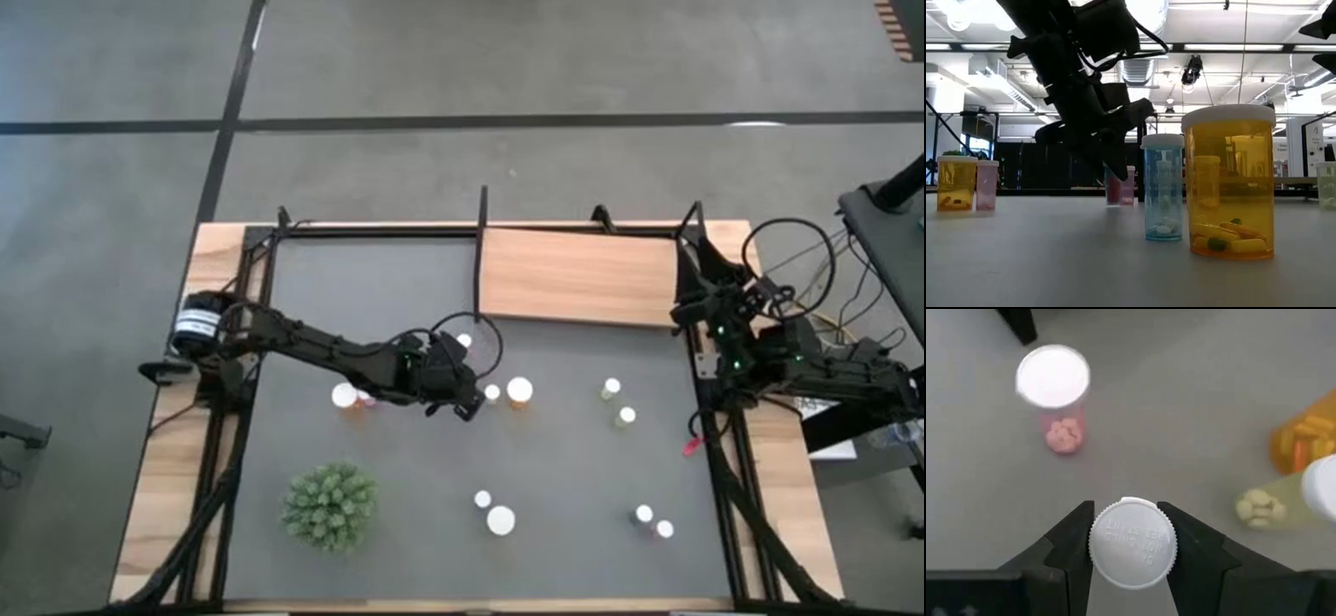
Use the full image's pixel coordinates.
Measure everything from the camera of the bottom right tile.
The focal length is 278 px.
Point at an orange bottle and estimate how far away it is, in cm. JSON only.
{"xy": [1312, 437], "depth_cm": 14.0}
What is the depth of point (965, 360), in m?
0.175
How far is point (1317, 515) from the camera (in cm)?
10.1
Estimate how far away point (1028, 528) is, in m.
0.148
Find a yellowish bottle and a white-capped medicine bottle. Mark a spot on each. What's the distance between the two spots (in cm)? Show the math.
Yellowish bottle: pixel (1329, 493), depth ≈ 9.8 cm
White-capped medicine bottle: pixel (1133, 544), depth ≈ 8.0 cm
Difference in the image plane ≈ 7.4 cm
Depth difference = 9.8 - 8.0 = 1.8 cm
Total distance = sqrt(difference in the image plane^2 + depth difference^2) = sqrt(7.4^2 + 1.8^2) = 7.6 cm
